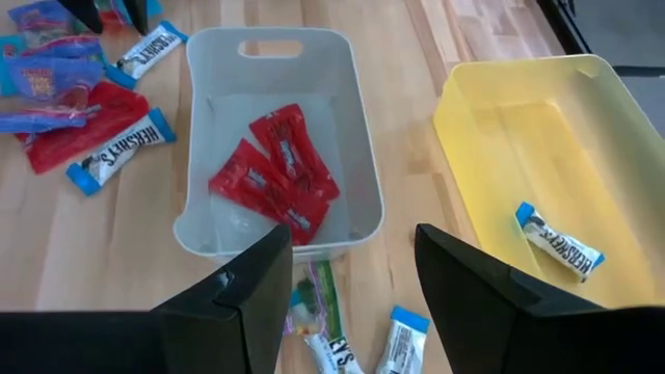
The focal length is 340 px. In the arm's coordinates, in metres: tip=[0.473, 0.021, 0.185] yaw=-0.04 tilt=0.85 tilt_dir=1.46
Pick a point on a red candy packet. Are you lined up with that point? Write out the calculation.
Red candy packet: pixel (277, 129)
Spot straight below the gripper: (325, 311)
Gap right in the image ≈ -0.048 m
Gap up in the image ≈ 0.164 m
Image right, in the arm's axes = (cos(yaw), sin(yaw)) = (cos(-0.04), sin(-0.04)) = (0.999, -0.040)
Image up, in the arm's axes = (-sin(yaw), cos(yaw)) = (0.040, 0.999)
Move = gap right * image right + gap up * image up = -0.048 * (0.999, -0.040) + 0.164 * (0.040, 0.999) = (-0.041, 0.166) m
New position = tip + move = (0.473, 0.021) + (-0.041, 0.166) = (0.432, 0.187) m
Length of the move = sqrt((-0.041)^2 + 0.166^2) = 0.171 m
Lined up (within 0.02 m)? 0.171 >= 0.02, so no
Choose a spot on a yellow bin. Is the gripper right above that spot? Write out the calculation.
Yellow bin: pixel (553, 144)
Spot straight below the gripper: (325, 311)
Gap right in the image ≈ 0.258 m
Gap up in the image ≈ 0.182 m
Image right, in the arm's axes = (cos(yaw), sin(yaw)) = (cos(-0.04), sin(-0.04)) = (0.999, -0.040)
Image up, in the arm's axes = (-sin(yaw), cos(yaw)) = (0.040, 0.999)
Move = gap right * image right + gap up * image up = 0.258 * (0.999, -0.040) + 0.182 * (0.040, 0.999) = (0.265, 0.171) m
New position = tip + move = (0.473, 0.021) + (0.265, 0.171) = (0.738, 0.192) m
Length of the move = sqrt(0.265^2 + 0.171^2) = 0.315 m
Lined up (within 0.02 m)? 0.315 >= 0.02, so no
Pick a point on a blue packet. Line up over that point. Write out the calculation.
Blue packet: pixel (54, 81)
Spot straight below the gripper: (325, 311)
Gap right in the image ≈ -0.260 m
Gap up in the image ≈ 0.199 m
Image right, in the arm's axes = (cos(yaw), sin(yaw)) = (cos(-0.04), sin(-0.04)) = (0.999, -0.040)
Image up, in the arm's axes = (-sin(yaw), cos(yaw)) = (0.040, 0.999)
Move = gap right * image right + gap up * image up = -0.260 * (0.999, -0.040) + 0.199 * (0.040, 0.999) = (-0.252, 0.209) m
New position = tip + move = (0.473, 0.021) + (-0.252, 0.209) = (0.221, 0.230) m
Length of the move = sqrt((-0.252)^2 + 0.209^2) = 0.327 m
Lined up before moving (within 0.02 m)? 0.327 >= 0.02, so no
